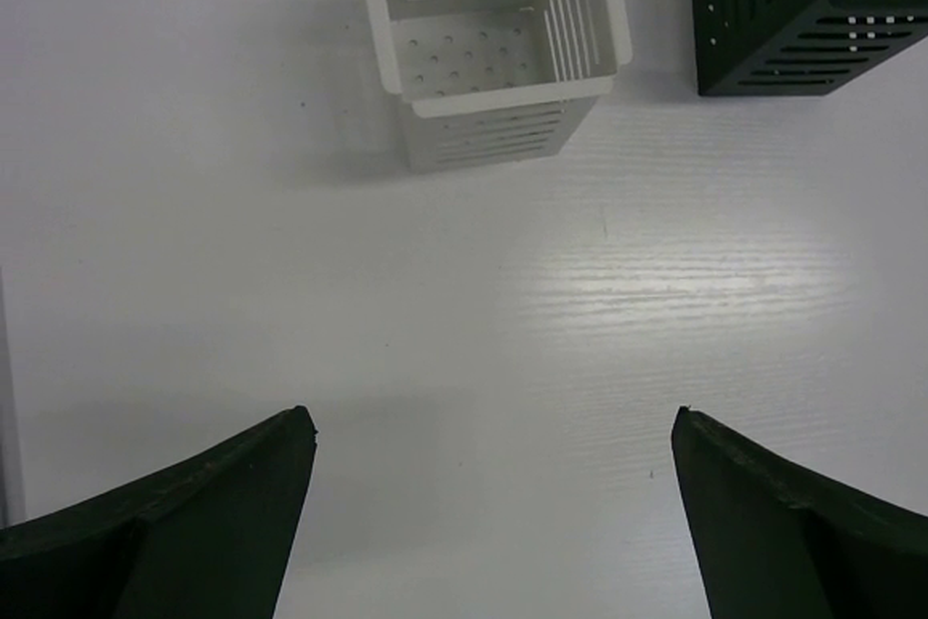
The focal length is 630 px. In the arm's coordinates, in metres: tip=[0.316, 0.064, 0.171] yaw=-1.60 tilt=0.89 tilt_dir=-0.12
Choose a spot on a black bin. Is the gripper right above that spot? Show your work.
Black bin: pixel (781, 26)
Where the gripper would land: (467, 390)
Offset right in the image ≈ 0.123 m
Offset up in the image ≈ 0.146 m
Image right, in the arm's axes = (cos(yaw), sin(yaw)) = (cos(-1.60), sin(-1.60)) = (-0.029, -1.000)
Image up, in the arm's axes = (-sin(yaw), cos(yaw)) = (1.000, -0.029)
Move = offset right · image right + offset up · image up = 0.123 · (-0.029, -1.000) + 0.146 · (1.000, -0.029) = (0.142, -0.127) m
Goal = tip + move = (0.316, 0.064) + (0.142, -0.127) = (0.458, -0.063) m
Distance to move = √(0.142² + (-0.127)²) = 0.191 m
Lined up (within 0.02 m)? 0.191 ≥ 0.02, so no
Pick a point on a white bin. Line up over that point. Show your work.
White bin: pixel (497, 50)
Where the gripper would land: (467, 390)
Offset right in the image ≈ 0.016 m
Offset up in the image ≈ 0.167 m
Image right, in the arm's axes = (cos(yaw), sin(yaw)) = (cos(-1.60), sin(-1.60)) = (-0.029, -1.000)
Image up, in the arm's axes = (-sin(yaw), cos(yaw)) = (1.000, -0.029)
Move = offset right · image right + offset up · image up = 0.016 · (-0.029, -1.000) + 0.167 · (1.000, -0.029) = (0.167, -0.021) m
Goal = tip + move = (0.316, 0.064) + (0.167, -0.021) = (0.483, 0.043) m
Distance to move = √(0.167² + (-0.021)²) = 0.168 m
Lined up to begin with (within 0.02 m)? 0.168 ≥ 0.02, so no
